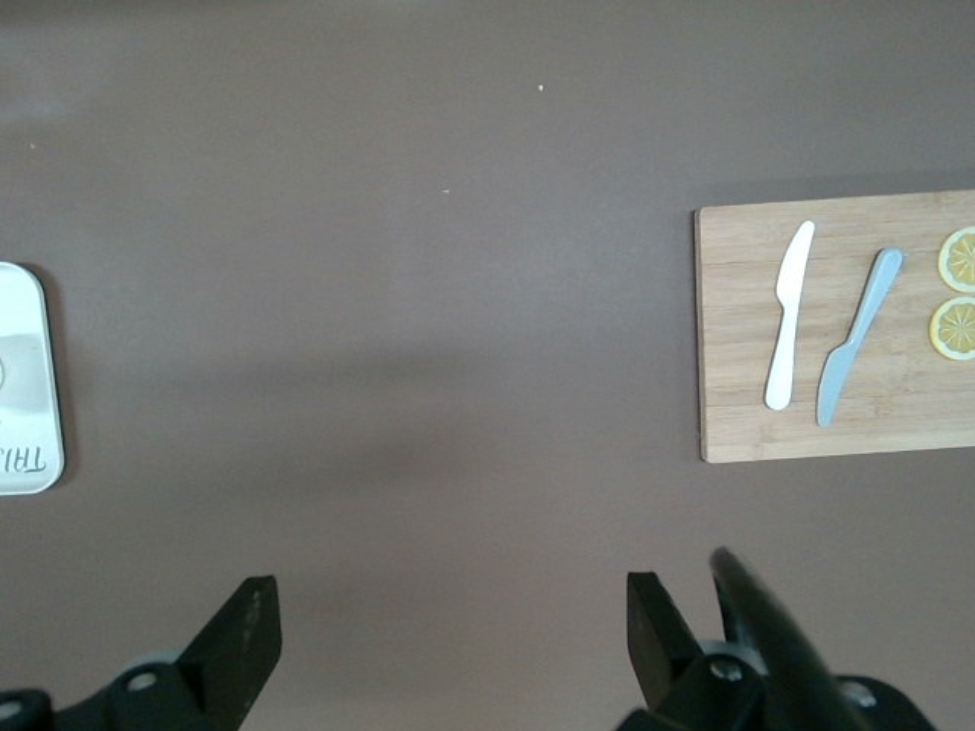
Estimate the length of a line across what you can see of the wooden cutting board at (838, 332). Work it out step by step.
Physical size ≈ 23.5 cm
Edges: (831, 200), (845, 452)
Size in pixels = √((845 - 831)² + (452 - 200)²) = 252 px
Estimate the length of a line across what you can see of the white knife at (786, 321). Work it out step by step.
Physical size ≈ 16.7 cm
Edges: (774, 409), (799, 228)
Size in pixels = √((799 - 774)² + (409 - 228)²) = 183 px
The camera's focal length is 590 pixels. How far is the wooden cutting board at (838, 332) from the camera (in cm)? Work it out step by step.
Distance = focal length × physical size / size in pixels = 590 × 23.5 / 252 = 55.0 cm
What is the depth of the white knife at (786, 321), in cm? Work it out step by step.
Distance = focal length × physical size / size in pixels = 590 × 16.7 / 183 = 53.8 cm
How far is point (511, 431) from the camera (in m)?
0.563
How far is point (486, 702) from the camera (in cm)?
58.9
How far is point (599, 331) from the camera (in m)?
0.553
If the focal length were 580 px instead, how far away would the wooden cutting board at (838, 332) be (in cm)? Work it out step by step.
Distance = focal length × physical size / size in pixels = 580 × 23.5 / 252 = 54.1 cm
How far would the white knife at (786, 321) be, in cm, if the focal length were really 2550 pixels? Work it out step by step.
Distance = focal length × physical size / size in pixels = 2550 × 16.7 / 183 = 232.7 cm
